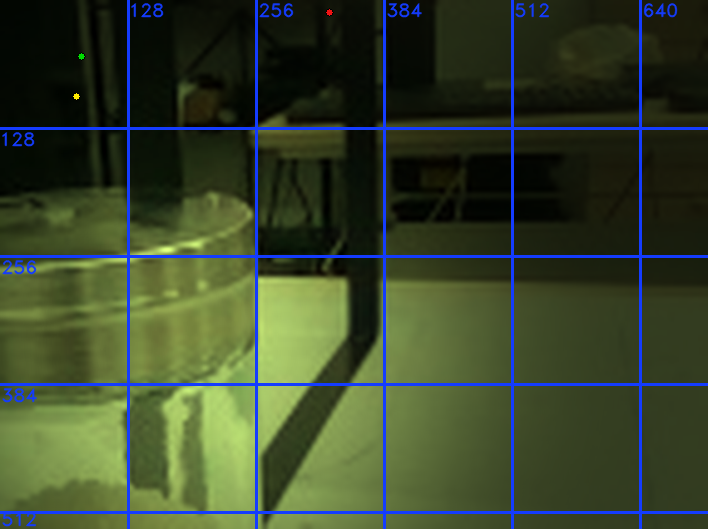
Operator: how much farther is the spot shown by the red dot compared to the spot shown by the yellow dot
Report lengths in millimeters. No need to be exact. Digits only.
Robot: 411
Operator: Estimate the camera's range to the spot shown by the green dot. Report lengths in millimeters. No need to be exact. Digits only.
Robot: 2519
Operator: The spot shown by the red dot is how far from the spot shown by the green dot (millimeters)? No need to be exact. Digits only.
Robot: 725
